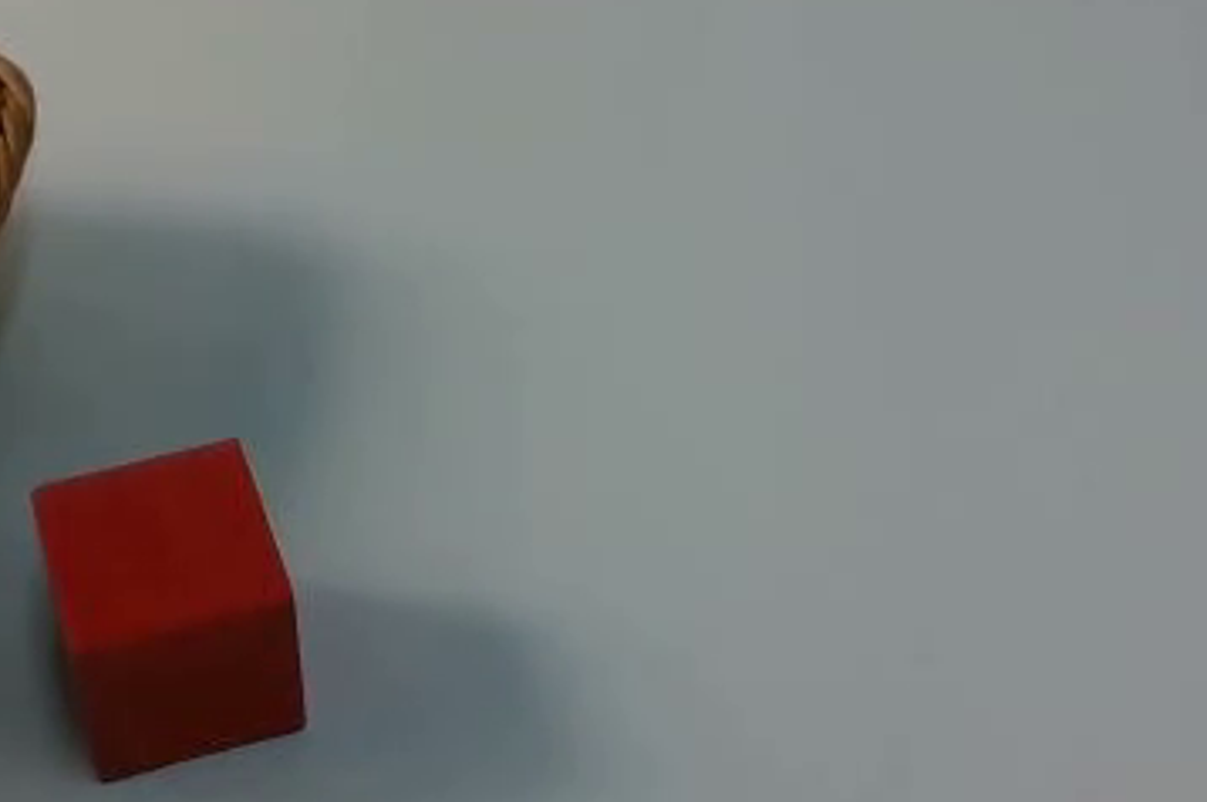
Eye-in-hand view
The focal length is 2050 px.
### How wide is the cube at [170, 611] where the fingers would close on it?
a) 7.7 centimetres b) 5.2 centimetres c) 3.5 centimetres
b)

